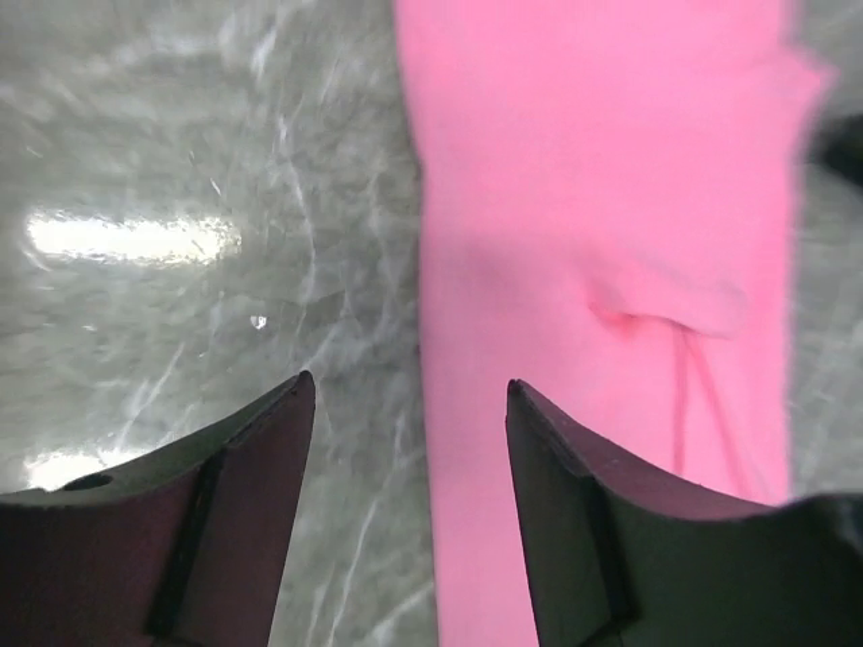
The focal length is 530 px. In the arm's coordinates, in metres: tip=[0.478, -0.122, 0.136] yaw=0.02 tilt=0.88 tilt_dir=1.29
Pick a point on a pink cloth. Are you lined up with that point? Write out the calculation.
Pink cloth: at (610, 142)
Spot straight below the gripper: (340, 349)
Offset right in the image ~ 0.141 m
Offset up in the image ~ 0.110 m
Image right, in the arm's axes = (cos(yaw), sin(yaw)) = (cos(0.02), sin(0.02)) = (1.000, 0.020)
Image up, in the arm's axes = (-sin(yaw), cos(yaw)) = (-0.020, 1.000)
Move = offset right * image right + offset up * image up = 0.141 * (1.000, 0.020) + 0.110 * (-0.020, 1.000) = (0.139, 0.113) m
New position = tip + move = (0.478, -0.122) + (0.139, 0.113) = (0.617, -0.009) m
Length of the move = sqrt(0.139**2 + 0.113**2) = 0.179 m
Lined up (within 0.02 m)? 0.179 >= 0.02, so no
